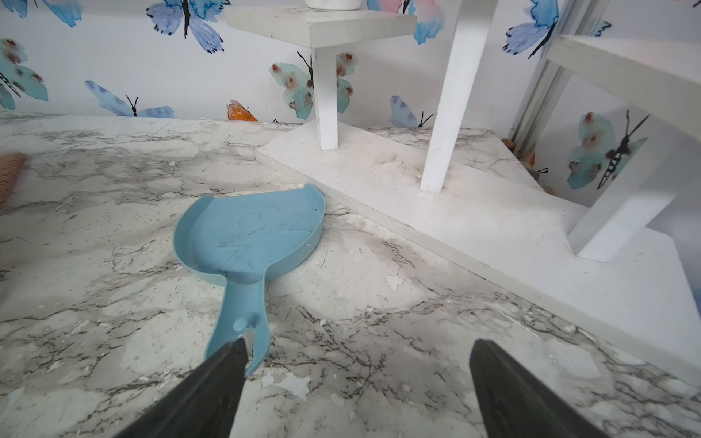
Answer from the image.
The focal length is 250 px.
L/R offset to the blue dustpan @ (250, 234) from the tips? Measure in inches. For the blue dustpan @ (250, 234): 4.2 in to the left.
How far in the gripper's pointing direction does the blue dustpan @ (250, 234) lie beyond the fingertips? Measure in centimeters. Estimated 15.3 cm.
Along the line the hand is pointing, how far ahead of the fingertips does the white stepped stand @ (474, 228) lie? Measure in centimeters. Roughly 16.2 cm.
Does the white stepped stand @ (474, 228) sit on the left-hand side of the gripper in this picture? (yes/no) No
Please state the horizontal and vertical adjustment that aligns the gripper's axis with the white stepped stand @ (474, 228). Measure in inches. The alignment correction needed for the white stepped stand @ (474, 228) in the gripper's own frame is 4.9 in to the right and 1.4 in down.
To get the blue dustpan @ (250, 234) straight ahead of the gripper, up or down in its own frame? For pointing at the blue dustpan @ (250, 234), the required vertical shift in the gripper's own frame is down.
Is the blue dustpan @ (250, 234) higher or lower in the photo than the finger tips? The blue dustpan @ (250, 234) is higher in the photo.
